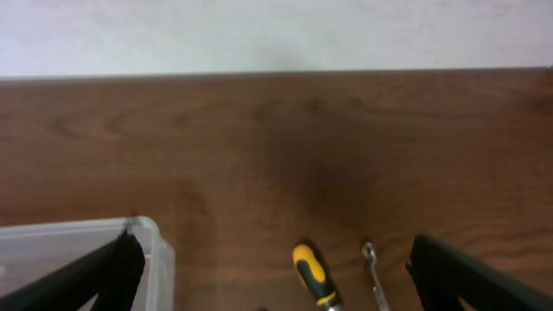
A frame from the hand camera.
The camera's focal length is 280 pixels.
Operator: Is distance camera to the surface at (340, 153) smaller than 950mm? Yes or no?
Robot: yes
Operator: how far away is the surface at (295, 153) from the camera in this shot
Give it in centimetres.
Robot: Roughly 43.0cm.
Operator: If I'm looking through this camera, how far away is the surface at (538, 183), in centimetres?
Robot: Close to 41.0cm.
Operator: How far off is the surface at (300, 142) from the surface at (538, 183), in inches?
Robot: Estimated: 14.0in.
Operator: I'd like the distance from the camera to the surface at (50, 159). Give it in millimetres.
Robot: That's 418mm.
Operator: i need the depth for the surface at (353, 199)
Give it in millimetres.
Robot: It's roughly 395mm from the lens.
